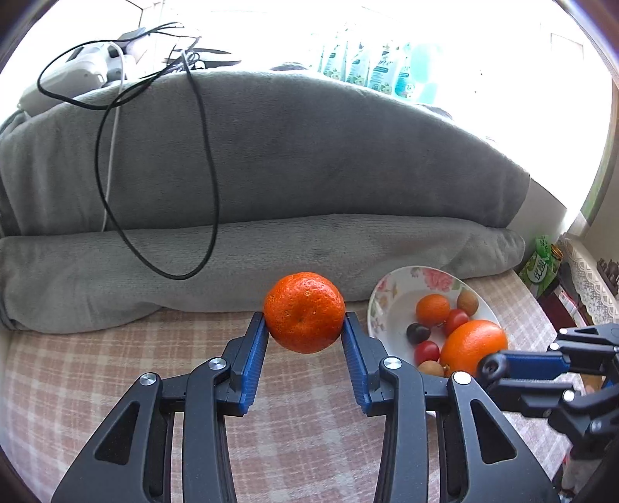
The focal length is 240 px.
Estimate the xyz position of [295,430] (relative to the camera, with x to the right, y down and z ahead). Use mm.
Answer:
(-7, 129, 144)

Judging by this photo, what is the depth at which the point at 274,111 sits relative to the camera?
15.5 centimetres

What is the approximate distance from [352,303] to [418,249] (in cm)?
10.2

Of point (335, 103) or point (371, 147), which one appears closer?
point (335, 103)

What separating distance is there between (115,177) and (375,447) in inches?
12.00

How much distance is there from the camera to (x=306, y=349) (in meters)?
0.110

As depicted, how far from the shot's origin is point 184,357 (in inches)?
6.67

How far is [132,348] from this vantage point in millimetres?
160

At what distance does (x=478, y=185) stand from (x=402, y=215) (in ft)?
0.454

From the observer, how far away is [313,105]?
0.522 ft

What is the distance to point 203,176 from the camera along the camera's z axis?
17.4cm

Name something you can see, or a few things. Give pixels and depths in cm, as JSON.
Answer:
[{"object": "pebbly tangerine", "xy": [304, 312], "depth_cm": 10.5}, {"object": "soft grey blanket", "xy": [271, 163], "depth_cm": 18.4}, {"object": "checked cloth", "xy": [302, 437], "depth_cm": 14.0}]

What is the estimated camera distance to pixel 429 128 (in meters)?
0.193

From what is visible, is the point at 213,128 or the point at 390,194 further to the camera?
the point at 390,194

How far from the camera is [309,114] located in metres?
0.163

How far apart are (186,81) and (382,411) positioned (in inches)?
8.66

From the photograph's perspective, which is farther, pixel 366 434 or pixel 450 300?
pixel 450 300

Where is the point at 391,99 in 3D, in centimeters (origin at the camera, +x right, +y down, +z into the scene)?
(7.9, -14.4, 17.3)
